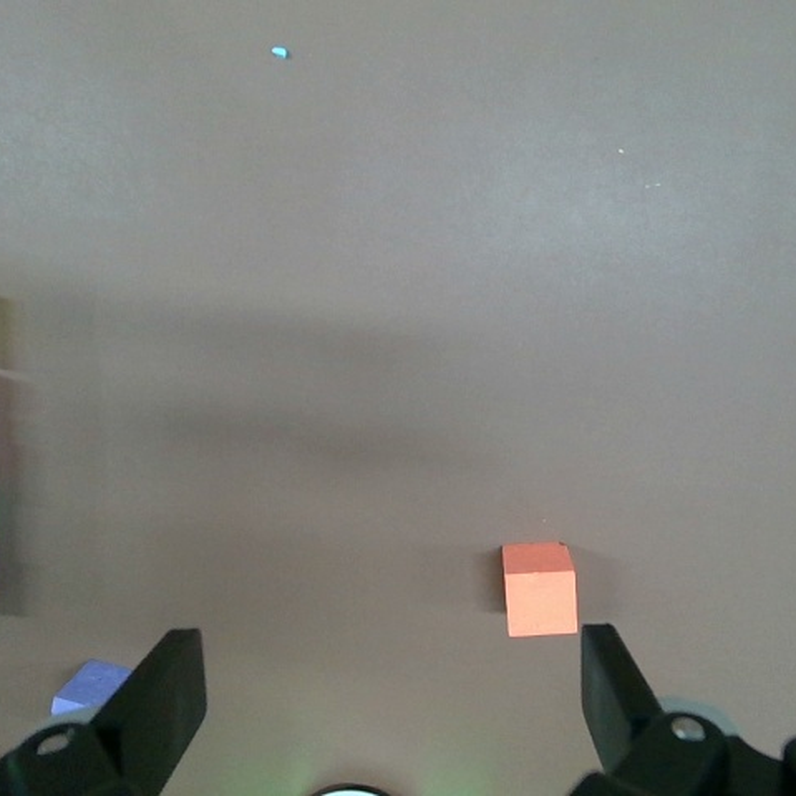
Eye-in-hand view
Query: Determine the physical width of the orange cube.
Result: 0.058 m
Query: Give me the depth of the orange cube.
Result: 0.560 m
